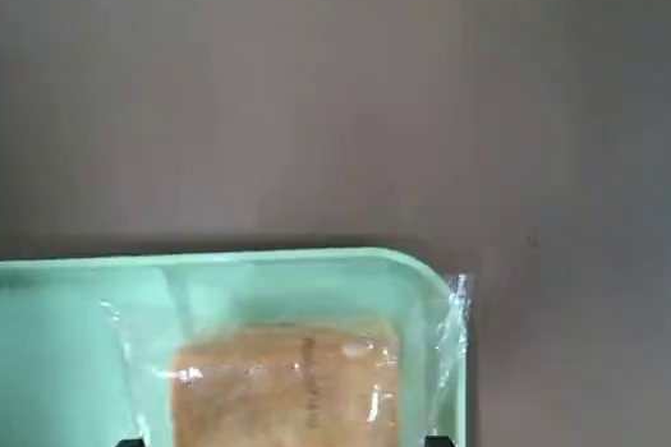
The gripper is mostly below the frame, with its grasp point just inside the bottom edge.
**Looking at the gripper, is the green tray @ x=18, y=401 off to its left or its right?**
left

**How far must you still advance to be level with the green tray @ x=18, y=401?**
5.8 centimeters

